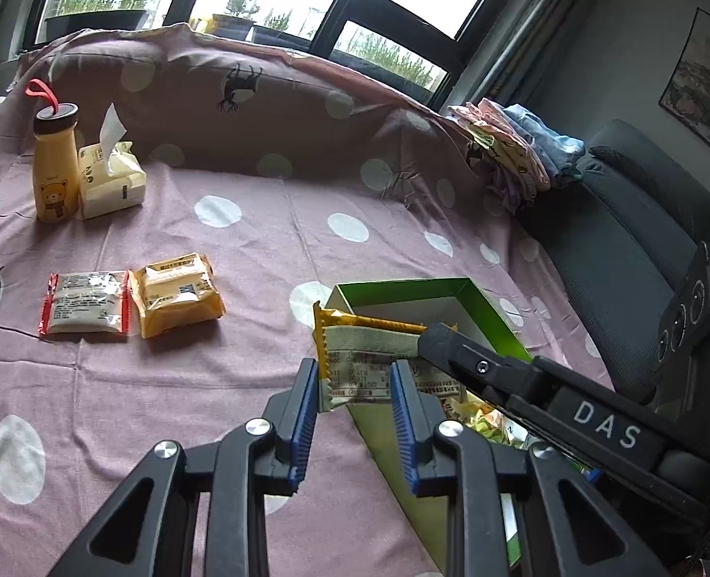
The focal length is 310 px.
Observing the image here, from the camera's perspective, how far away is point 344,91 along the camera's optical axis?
0.549 metres

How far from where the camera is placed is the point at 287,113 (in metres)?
0.501

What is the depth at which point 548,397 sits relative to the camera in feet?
0.225

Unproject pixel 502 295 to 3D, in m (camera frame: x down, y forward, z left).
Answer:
(0.013, 0.577, -0.296)

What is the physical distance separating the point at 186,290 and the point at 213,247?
0.100 m

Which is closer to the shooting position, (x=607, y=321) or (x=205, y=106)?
(x=205, y=106)

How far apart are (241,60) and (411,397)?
0.609m

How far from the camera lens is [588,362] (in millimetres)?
564

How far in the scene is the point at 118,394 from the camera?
18.1 cm

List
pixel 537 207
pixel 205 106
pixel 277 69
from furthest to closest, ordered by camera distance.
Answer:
1. pixel 537 207
2. pixel 277 69
3. pixel 205 106

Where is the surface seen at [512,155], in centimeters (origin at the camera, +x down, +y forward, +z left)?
(-35.6, 69.9, -41.7)

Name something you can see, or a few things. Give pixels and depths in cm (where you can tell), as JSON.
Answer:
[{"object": "tissue pack", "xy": [111, 178], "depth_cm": 26.8}, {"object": "red-edged white packet", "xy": [87, 302]}, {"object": "green box", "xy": [492, 325], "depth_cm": 35.1}, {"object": "yellow bear bottle", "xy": [56, 167]}, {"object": "dark chair", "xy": [624, 244], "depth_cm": 64.7}, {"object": "pink spotted cloth", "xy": [258, 223], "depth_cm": 39.9}]

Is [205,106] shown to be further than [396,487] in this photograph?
Yes

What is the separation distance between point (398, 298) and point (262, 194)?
0.274 m

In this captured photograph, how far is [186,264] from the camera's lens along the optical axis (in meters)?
0.264

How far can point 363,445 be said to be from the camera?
240 mm

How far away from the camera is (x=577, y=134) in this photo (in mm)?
975

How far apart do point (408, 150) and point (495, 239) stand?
0.317 m
